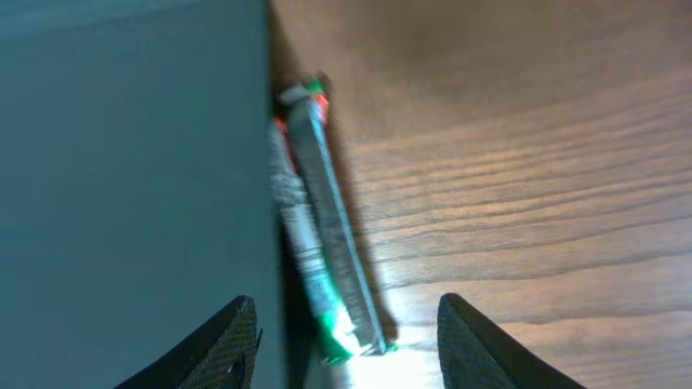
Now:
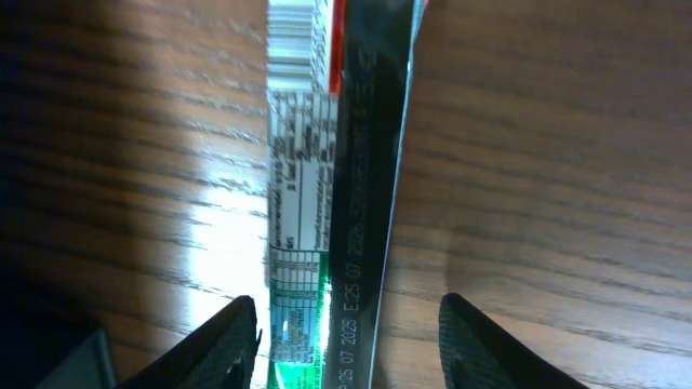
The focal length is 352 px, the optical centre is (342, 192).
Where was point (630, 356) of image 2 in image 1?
[532, 253]
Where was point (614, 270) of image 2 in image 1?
[491, 206]
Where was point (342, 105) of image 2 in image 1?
[299, 178]
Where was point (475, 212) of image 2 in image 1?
[396, 202]
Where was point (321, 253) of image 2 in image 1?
[317, 248]
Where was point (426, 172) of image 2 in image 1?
[361, 191]
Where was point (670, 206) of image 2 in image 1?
[499, 161]
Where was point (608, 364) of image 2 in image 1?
[522, 264]
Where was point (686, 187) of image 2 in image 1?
[501, 149]
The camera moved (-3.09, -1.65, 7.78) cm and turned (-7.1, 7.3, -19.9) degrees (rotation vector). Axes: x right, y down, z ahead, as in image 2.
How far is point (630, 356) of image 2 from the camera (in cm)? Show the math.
Match in image 1: (532, 253)
Lens distortion: small
Corrected for the turn = (532, 253) rotated by (7.1, -7.3, 19.9) degrees = (453, 256)
Disparity in x = 453 - 630 = -177 px
Pixels from centre = 453 - 342 = 111 px
Depth = (focal length * move right - pixels from centre * move ahead) / disparity = (352 * (-3.09) - 111 * 7.78) / (-177) = (-1087.68 - 863.58) / (-177) = -1951.26 / (-177) = 11.0 cm
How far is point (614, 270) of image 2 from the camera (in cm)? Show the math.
Match in image 1: (491, 206)
Lens distortion: small
Corrected for the turn = (491, 206) rotated by (7.1, -7.3, 19.9) degrees = (435, 204)
Disparity in x = 435 - 614 = -179 px
Pixels from centre = 435 - 342 = 93 px
Depth = (focal length * move right - pixels from centre * move ahead) / disparity = (352 * (-3.09) - 93 * 7.78) / (-179) = (-1087.68 - 723.54) / (-179) = -1811.22 / (-179) = 10.1 cm
